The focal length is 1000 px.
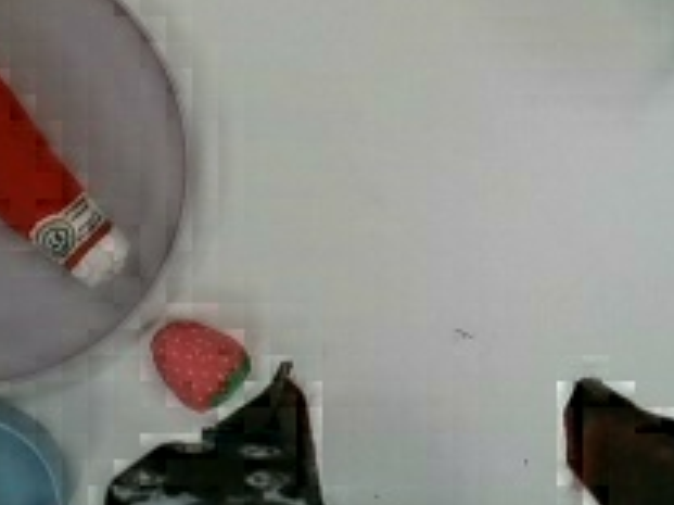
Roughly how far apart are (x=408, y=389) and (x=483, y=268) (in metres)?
0.082

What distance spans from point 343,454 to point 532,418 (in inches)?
4.37

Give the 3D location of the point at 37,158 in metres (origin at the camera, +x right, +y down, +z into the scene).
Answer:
(-0.159, -0.050, 0.520)

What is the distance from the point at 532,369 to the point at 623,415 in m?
0.441

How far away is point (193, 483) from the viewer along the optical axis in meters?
0.121

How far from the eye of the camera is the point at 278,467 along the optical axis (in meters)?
0.125

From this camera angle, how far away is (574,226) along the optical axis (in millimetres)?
599

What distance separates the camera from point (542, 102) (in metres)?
0.597

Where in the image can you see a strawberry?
[196,360]

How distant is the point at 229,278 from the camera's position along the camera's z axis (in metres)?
0.578

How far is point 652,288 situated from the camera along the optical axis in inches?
23.74

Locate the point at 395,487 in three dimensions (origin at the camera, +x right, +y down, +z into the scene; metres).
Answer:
(0.033, 0.135, 0.586)

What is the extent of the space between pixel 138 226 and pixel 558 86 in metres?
0.257

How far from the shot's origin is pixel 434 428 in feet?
1.932

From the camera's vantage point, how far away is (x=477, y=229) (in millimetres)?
592
